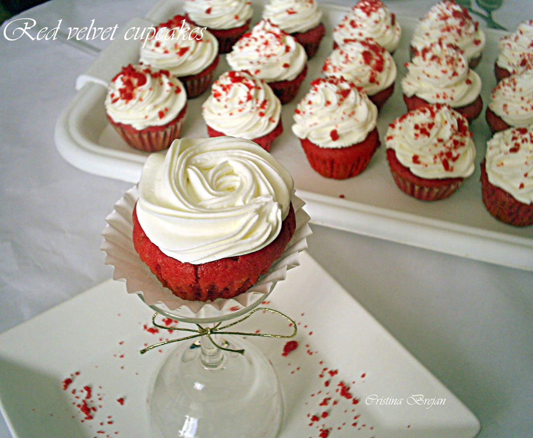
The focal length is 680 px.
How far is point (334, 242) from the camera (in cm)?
40.0
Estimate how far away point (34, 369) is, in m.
0.318
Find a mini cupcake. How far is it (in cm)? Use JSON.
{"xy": [213, 217], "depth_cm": 25.8}
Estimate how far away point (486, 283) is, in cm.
38.0
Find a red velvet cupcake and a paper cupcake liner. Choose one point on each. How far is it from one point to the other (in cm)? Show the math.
Red velvet cupcake: at (337, 128), depth ≈ 43.7 cm
Paper cupcake liner: at (162, 294), depth ≈ 27.7 cm
Gap across the image ≈ 12.5 cm
Depth gap = 43.7 − 27.7 = 16.0 cm
Distance = √(gap across the image² + depth gap²) = √(12.5² + 16.0²) = 20.3 cm
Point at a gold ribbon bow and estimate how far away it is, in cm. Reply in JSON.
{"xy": [218, 331], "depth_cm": 30.7}
